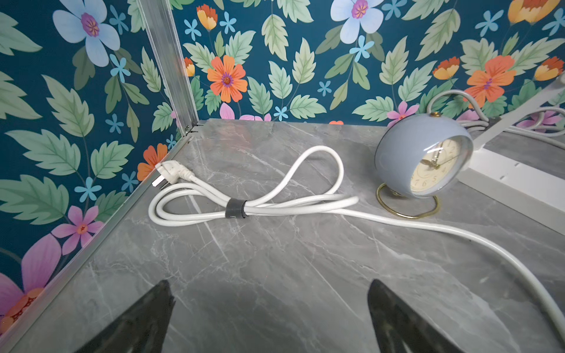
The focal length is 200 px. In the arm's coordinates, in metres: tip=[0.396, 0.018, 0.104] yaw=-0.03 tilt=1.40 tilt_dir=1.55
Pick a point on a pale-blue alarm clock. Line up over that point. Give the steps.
Pale-blue alarm clock: pixel (425, 162)
Going straight down, the gripper lands at: (276, 352)
Offset right in the image ≈ 0.156 m
Offset up in the image ≈ 0.126 m
Image right, in the arm's axes = (cos(yaw), sin(yaw)) = (cos(-0.03), sin(-0.03)) = (1.000, -0.030)
Image up, in the arm's axes = (-sin(yaw), cos(yaw)) = (0.030, 1.000)
Move = offset right × image right + offset up × image up = 0.156 × (1.000, -0.030) + 0.126 × (0.030, 1.000) = (0.160, 0.121) m
New position = tip + move = (0.396, 0.018) + (0.160, 0.121) = (0.556, 0.139) m
Distance to move = √(0.160² + 0.121²) = 0.201 m
Lined up to begin with (within 0.02 m)? 0.201 ≥ 0.02, so no
